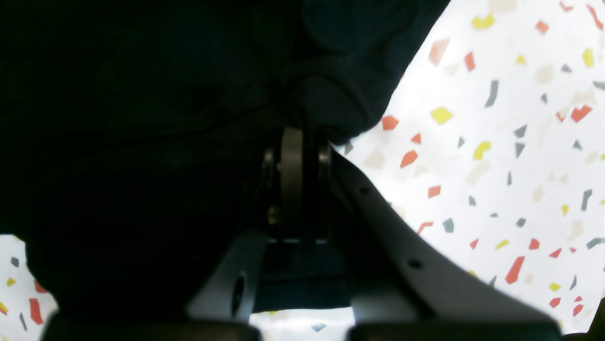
Input: Tell me how far into the scene the surface at (582, 272) sits, measured from the camera.
[A] 8.5 cm [B] 69.1 cm [C] 34.4 cm [D] 17.1 cm
Output: D
Input: What's the camera-distance offset of the surface at (589, 294) beyond the surface at (128, 42)?
[A] 3.1 cm [B] 6.7 cm [C] 4.6 cm [D] 2.1 cm
Output: B
Input: Please verify whether the lens is less than 7 cm from the surface at (427, 56).
[A] Yes [B] No
Output: B
Input: Measure the straight-line distance from the surface at (589, 294) to the surface at (480, 260).
[A] 14.7 cm [B] 9.3 cm [C] 5.9 cm [D] 23.0 cm
Output: B
